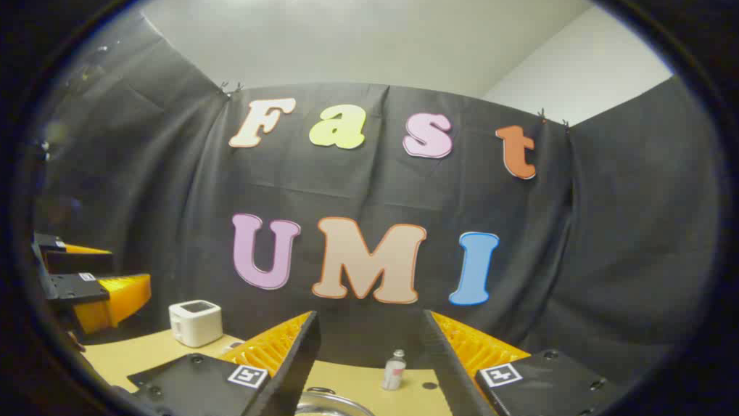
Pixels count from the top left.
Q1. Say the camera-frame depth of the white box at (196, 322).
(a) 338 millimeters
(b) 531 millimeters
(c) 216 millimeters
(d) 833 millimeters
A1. b

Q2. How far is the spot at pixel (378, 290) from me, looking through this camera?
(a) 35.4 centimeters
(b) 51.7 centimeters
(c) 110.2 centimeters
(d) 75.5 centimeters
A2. d

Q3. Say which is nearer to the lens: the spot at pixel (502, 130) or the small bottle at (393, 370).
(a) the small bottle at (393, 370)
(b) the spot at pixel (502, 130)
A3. a

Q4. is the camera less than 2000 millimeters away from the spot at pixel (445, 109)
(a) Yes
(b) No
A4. a

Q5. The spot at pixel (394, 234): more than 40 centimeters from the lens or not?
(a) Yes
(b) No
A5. a

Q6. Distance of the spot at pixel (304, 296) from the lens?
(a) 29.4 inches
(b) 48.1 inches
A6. a

